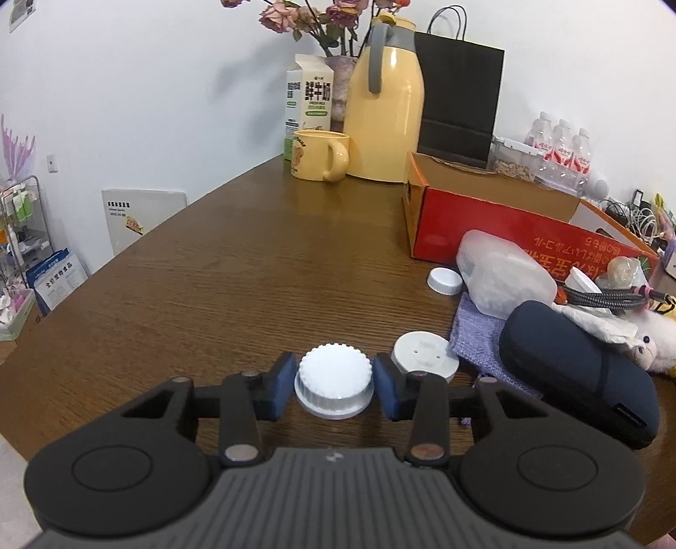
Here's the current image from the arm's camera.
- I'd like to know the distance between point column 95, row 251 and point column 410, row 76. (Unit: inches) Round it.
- 55 in
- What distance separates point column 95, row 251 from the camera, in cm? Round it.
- 112 cm
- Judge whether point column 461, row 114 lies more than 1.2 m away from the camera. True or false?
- false
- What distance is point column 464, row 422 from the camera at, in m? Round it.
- 0.15 m
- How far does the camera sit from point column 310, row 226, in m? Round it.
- 0.35 m
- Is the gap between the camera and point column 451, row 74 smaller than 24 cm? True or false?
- false
